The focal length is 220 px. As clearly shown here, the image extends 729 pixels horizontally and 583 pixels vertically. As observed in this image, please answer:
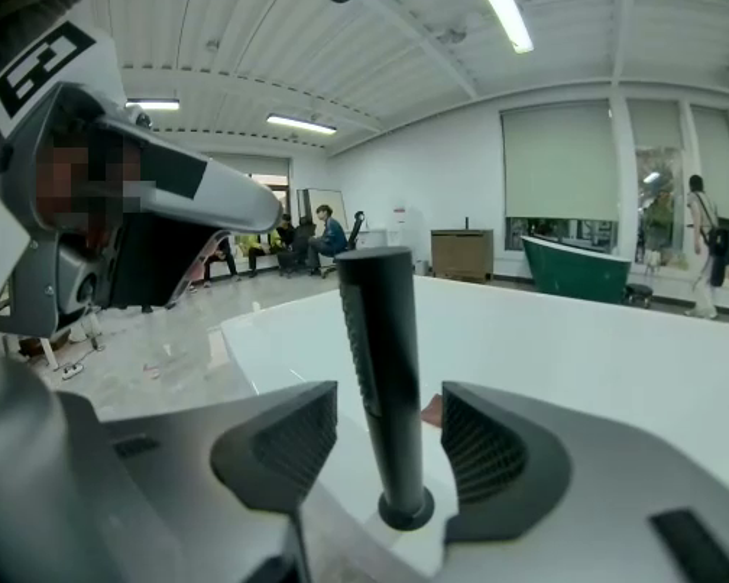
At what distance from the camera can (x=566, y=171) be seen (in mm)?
1796

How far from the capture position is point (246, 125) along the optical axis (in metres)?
3.079

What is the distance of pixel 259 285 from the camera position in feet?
11.064

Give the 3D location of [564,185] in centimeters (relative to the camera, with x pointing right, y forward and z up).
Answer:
(251.0, 187.4, 130.3)

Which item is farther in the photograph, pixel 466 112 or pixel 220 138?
pixel 220 138

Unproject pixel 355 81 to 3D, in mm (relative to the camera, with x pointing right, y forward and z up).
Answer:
(-204, 2157, 2770)

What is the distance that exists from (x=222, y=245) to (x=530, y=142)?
5184 mm

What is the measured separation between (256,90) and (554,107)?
3.943 metres

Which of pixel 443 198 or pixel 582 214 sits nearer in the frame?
pixel 582 214

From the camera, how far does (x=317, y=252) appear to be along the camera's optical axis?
148.36 inches

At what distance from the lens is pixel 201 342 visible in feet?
5.063

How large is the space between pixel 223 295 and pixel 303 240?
1717 mm

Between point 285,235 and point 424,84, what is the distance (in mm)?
3557

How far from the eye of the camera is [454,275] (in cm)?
289.6

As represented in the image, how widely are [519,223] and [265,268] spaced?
4688 millimetres

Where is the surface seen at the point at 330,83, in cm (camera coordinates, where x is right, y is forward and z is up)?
(-53.7, 217.0, 275.0)

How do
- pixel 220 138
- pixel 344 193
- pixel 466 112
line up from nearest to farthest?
pixel 466 112 → pixel 220 138 → pixel 344 193

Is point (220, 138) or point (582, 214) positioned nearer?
point (582, 214)

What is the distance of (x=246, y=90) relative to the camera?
199.5 centimetres

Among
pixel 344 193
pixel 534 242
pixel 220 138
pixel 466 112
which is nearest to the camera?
pixel 534 242

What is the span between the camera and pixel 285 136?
3.814m

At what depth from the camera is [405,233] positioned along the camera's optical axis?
3530 mm

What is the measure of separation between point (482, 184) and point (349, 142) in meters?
2.965
